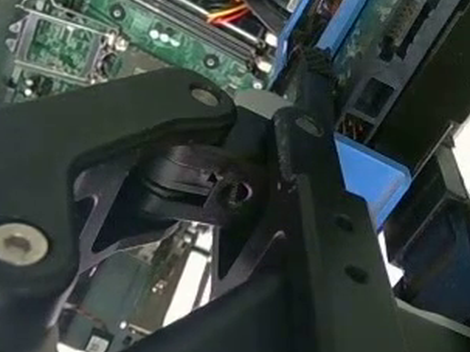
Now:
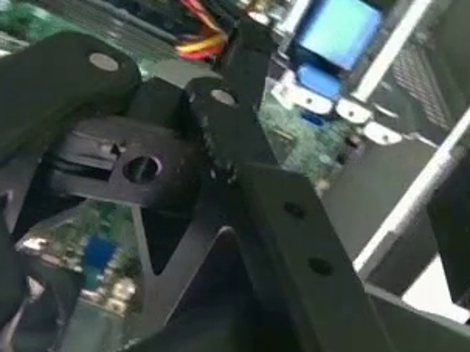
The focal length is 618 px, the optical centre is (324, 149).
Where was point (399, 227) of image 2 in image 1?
hidden
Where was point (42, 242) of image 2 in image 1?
hidden
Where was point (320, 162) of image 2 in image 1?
hidden
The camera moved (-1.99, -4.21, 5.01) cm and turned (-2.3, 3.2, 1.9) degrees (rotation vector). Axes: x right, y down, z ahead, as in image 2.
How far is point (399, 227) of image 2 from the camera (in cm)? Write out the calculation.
Match in image 1: hidden, so can't triangulate
Estimated depth ≈ 26.8 cm
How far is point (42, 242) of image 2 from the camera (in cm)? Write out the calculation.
Match in image 1: hidden, so can't triangulate
Estimated depth ≈ 43.7 cm
